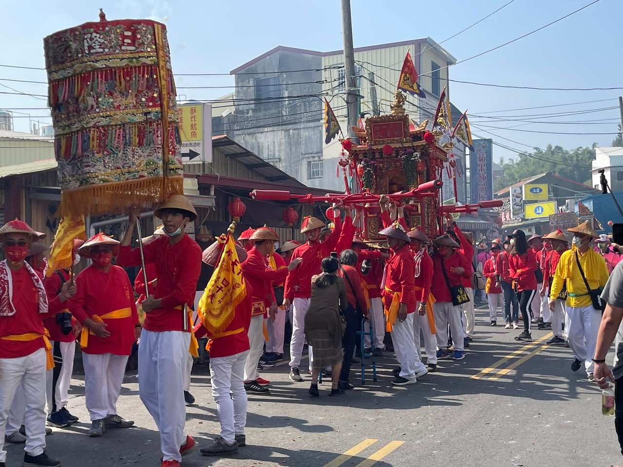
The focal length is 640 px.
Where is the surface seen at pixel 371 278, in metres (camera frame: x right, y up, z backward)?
(1.09, -0.81, -11.62)

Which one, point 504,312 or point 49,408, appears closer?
point 49,408

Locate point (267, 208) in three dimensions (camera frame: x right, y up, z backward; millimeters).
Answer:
(-1171, 674, -17172)

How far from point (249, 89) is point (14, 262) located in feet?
103

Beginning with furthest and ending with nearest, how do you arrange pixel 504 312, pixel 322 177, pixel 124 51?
pixel 322 177 > pixel 504 312 > pixel 124 51

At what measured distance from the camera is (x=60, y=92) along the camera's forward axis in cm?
538

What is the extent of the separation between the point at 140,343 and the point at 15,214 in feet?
28.4

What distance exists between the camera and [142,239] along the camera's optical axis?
7.55m

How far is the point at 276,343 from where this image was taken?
1095 centimetres

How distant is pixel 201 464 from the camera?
553 cm

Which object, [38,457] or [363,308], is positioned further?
[363,308]

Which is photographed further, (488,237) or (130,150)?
(488,237)

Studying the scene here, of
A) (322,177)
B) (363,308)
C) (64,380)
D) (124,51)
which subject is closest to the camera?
(124,51)

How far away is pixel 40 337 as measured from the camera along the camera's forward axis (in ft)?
18.7

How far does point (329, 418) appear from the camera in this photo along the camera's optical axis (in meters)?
6.98

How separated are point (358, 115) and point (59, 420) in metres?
10.3

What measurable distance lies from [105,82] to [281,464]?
3536 mm

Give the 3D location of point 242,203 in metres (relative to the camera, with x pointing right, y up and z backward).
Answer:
(-1.45, 0.64, -13.40)

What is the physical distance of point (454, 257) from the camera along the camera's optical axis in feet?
35.6

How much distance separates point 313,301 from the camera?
8180 millimetres

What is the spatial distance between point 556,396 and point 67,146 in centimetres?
624

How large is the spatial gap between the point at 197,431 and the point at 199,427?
16 centimetres

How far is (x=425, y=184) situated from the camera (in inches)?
375
